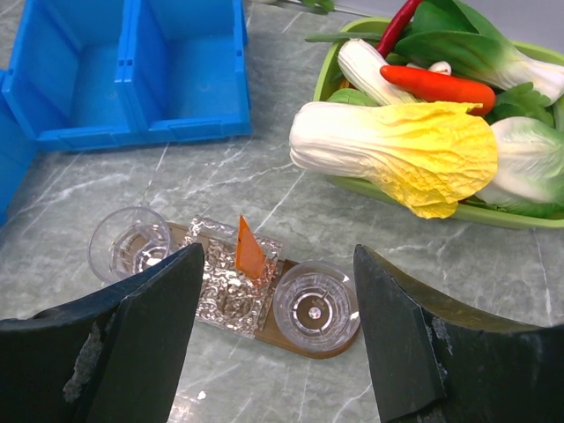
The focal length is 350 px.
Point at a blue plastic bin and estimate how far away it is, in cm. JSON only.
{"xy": [185, 87], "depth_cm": 56.1}
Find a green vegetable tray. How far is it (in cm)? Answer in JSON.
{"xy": [472, 213], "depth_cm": 39.9}
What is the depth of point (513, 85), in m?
0.472
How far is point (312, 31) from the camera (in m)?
0.608
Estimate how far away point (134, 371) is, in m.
0.085
